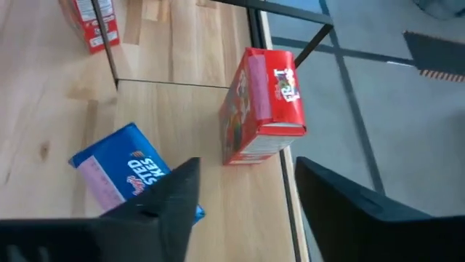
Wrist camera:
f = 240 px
[request] Where is the red cereal box seen at (80, 18) vertically relative to where my hand is pointing, in the wrist camera image (mm)? No need to be exact.
[reply] 80 up
[request] what's the forward distance to the blue cereal box seen at (120, 164) from the fingertips along the gripper's pointing direction
Measure in mm. No need to be exact.
[reply] 15
[request] Compute the depth of the red cereal box seen at (80, 18) in camera coordinates. Measure in mm. No need to be exact.
[reply] 269
[request] does the gripper need to shift right to line up with the red cereal box seen at (80, 18)
[reply] Nope.
[request] Side offset from my fingertips to the blue cereal box seen at (120, 164) (mm)? No need to be exact.
[reply] 70 to the left
